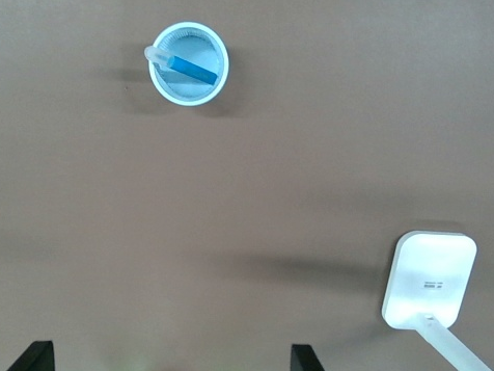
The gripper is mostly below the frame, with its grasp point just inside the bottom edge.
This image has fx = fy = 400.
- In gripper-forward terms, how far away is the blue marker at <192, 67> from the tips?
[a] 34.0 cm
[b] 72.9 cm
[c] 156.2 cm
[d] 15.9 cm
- a
